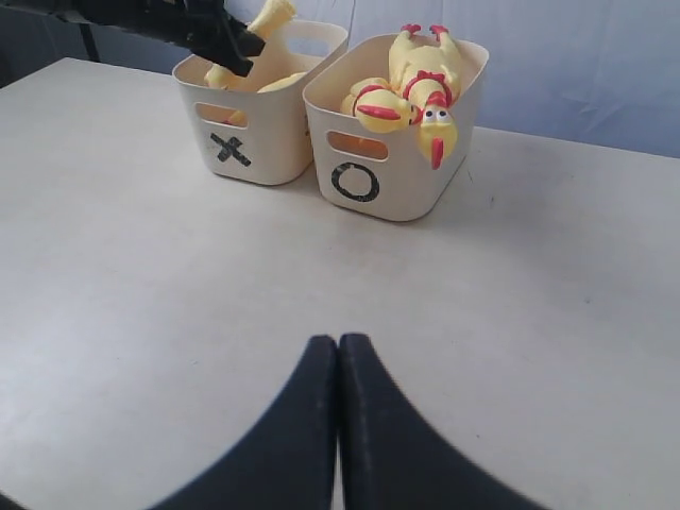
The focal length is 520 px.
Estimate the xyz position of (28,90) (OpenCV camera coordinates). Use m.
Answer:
(-0.603, -0.275, 1.026)

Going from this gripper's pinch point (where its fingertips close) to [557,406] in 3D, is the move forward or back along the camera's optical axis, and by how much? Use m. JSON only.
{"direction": "forward", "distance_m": 0.334}

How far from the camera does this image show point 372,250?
24.36 inches

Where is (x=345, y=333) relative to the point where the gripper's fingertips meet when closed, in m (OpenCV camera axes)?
(0.008, 0.069, 0.402)

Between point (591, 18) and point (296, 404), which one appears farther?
point (591, 18)

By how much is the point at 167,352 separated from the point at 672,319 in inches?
19.58

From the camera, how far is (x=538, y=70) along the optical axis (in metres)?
0.86

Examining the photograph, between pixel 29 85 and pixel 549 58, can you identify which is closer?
pixel 549 58

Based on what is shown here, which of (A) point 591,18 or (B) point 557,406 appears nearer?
(B) point 557,406

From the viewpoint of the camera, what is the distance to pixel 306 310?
1.811 ft

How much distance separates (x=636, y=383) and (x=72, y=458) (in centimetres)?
49.1

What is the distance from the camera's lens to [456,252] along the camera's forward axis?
1.993 ft

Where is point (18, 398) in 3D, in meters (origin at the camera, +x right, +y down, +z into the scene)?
(-0.298, 0.155, 0.492)

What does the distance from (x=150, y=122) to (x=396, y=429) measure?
2.978 ft

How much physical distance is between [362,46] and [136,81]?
52.6 centimetres

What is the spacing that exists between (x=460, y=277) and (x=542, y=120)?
464 millimetres

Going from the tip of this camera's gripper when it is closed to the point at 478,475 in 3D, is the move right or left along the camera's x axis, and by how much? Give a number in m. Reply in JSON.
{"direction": "right", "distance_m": 0.018}

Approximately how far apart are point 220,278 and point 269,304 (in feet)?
0.24

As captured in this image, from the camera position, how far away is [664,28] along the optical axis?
732mm

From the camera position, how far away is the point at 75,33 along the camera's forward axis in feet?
4.48

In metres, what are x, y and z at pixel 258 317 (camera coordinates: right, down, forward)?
(-0.084, 0.089, 0.549)

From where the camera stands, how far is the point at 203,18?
53.4cm

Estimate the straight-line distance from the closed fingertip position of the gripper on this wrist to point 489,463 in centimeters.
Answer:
35.7

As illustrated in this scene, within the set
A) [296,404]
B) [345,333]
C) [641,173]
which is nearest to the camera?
[296,404]

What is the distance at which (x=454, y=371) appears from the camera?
1.596ft

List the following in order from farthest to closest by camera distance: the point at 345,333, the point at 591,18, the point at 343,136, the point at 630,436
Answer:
the point at 591,18 > the point at 343,136 > the point at 345,333 > the point at 630,436

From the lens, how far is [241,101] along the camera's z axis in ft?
2.08
